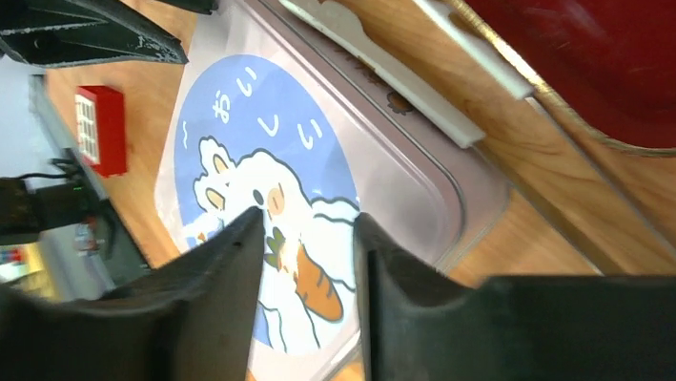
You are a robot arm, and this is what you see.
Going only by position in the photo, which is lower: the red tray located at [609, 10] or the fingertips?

the fingertips

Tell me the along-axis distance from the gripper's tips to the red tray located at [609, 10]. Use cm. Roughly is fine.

6 cm

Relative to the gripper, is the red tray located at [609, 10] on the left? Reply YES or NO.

NO

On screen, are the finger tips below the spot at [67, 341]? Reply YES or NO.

NO

